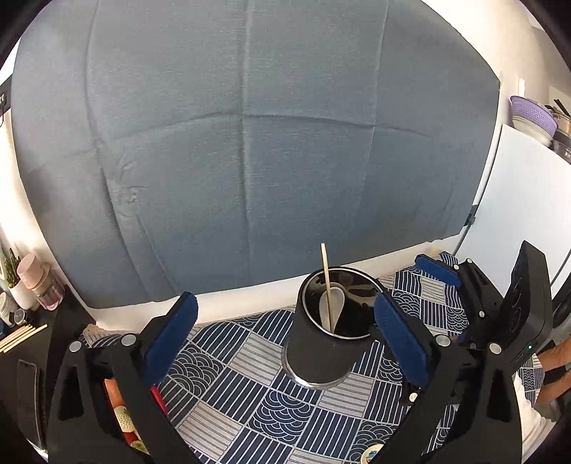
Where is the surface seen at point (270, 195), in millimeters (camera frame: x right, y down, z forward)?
(-20, -53, 313)

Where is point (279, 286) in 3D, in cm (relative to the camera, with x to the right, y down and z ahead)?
(-1.0, 10.8, 43.0)

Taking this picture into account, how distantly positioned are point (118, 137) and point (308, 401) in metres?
0.437

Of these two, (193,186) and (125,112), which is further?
(193,186)

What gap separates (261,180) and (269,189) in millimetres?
18

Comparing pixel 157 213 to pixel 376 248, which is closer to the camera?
pixel 157 213

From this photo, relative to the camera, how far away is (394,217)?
0.444 meters

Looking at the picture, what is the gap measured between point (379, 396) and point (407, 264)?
35.3cm

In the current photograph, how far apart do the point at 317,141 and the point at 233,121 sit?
0.118 m

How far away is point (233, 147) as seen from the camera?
0.256m

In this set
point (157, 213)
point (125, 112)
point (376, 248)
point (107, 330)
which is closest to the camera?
point (125, 112)

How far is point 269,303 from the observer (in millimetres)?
398

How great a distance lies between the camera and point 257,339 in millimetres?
330

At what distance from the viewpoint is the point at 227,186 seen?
0.929 ft

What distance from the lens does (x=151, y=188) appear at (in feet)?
0.810

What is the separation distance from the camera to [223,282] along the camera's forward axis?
390mm

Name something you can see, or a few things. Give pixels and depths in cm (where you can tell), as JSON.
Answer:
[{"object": "white spoon", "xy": [332, 302], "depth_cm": 26.8}, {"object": "small white dish", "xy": [371, 455]}, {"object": "wooden chopstick", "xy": [327, 282], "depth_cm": 25.1}, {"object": "patterned cloth", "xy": [228, 393], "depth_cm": 24.9}, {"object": "black utensil holder", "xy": [323, 343], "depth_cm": 19.4}]

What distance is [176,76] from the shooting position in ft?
0.592
